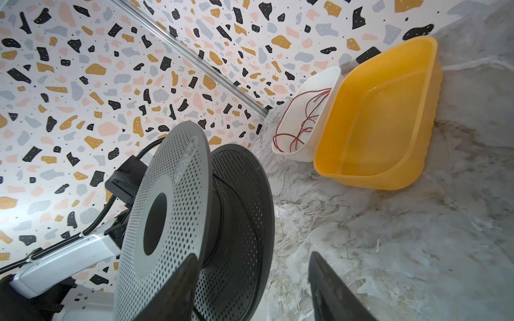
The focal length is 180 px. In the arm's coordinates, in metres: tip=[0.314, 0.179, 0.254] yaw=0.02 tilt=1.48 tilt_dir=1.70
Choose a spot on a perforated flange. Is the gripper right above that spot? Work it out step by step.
Perforated flange: at (179, 172)
Where the gripper would land: below the picture
Offset right in the picture ≈ -0.044 m
Offset up in the picture ≈ 0.079 m
Picture right, in the arm's axes = (cos(yaw), sin(yaw)) = (cos(0.02), sin(0.02)) = (1.000, 0.020)
Picture up, in the arm's axes = (-sin(yaw), cos(yaw)) = (-0.020, 1.000)
Move = offset right · picture right + offset up · picture up = -0.044 · (1.000, 0.020) + 0.079 · (-0.020, 1.000) = (-0.046, 0.078) m
Target = tip + move = (0.314, 0.179) + (-0.046, 0.078) = (0.268, 0.257) m
Distance to move = √((-0.046)² + 0.078²) = 0.091 m
Lined up (within 0.02 m)? 0.091 ≥ 0.02, so no
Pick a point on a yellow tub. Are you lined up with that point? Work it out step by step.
Yellow tub: at (377, 133)
Where the gripper would land: below the picture
Offset right in the picture ≈ 0.102 m
Offset up in the picture ≈ 0.253 m
Picture right, in the arm's axes = (cos(yaw), sin(yaw)) = (cos(0.02), sin(0.02)) = (1.000, 0.020)
Picture up, in the arm's axes = (-sin(yaw), cos(yaw)) = (-0.020, 1.000)
Move = offset right · picture right + offset up · picture up = 0.102 · (1.000, 0.020) + 0.253 · (-0.020, 1.000) = (0.097, 0.255) m
Target = tip + move = (0.314, 0.179) + (0.097, 0.255) = (0.411, 0.434) m
Distance to move = √(0.097² + 0.255²) = 0.273 m
Lined up (within 0.02 m)? 0.273 ≥ 0.02, so no
